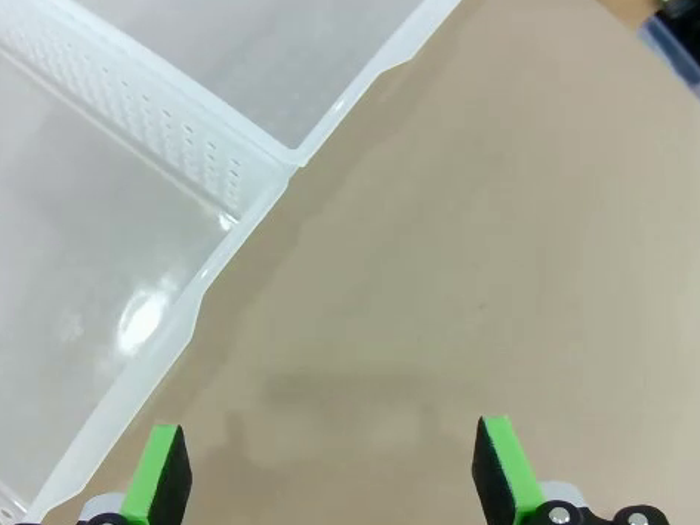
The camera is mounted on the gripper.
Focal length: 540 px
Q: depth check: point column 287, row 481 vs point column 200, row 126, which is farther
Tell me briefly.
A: Farther: point column 287, row 481
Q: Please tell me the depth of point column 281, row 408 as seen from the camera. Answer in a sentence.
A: It's 25.4 cm away.
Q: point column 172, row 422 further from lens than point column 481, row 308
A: no
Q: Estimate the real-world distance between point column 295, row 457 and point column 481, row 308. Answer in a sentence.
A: I'd say 12.5 cm.
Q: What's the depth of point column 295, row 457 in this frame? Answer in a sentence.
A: It's 25.1 cm away.
